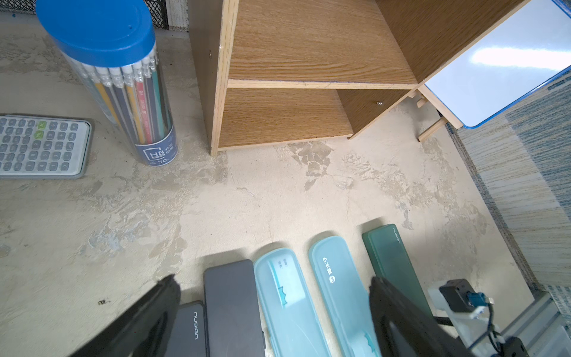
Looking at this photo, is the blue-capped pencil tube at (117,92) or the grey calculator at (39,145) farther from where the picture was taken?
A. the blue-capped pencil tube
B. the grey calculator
B
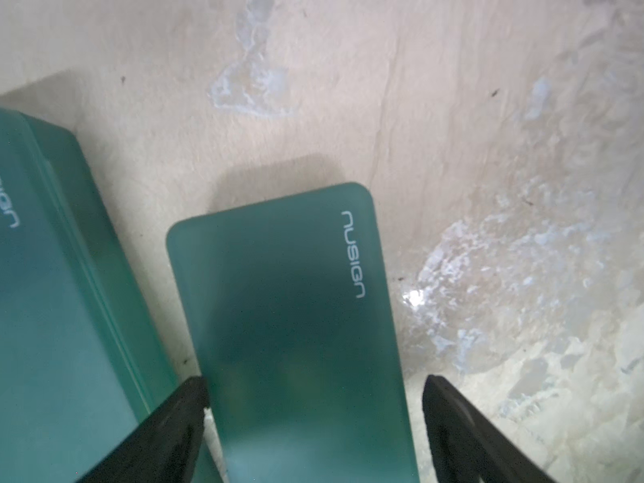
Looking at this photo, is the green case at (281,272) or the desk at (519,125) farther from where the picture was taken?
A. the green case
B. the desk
B
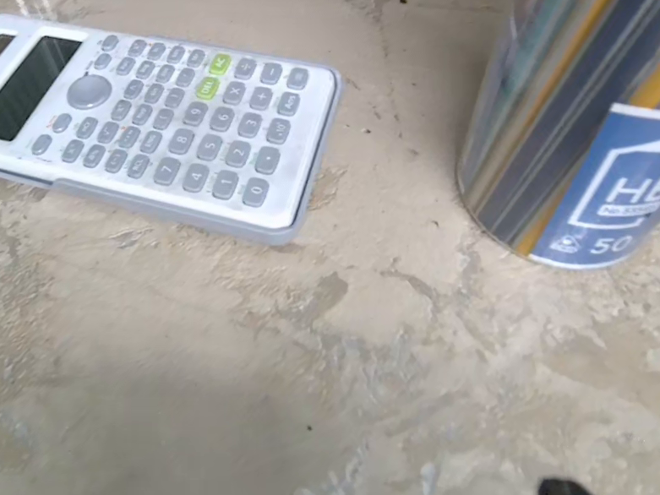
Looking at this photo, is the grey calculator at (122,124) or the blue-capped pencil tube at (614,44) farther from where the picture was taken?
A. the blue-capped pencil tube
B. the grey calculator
B
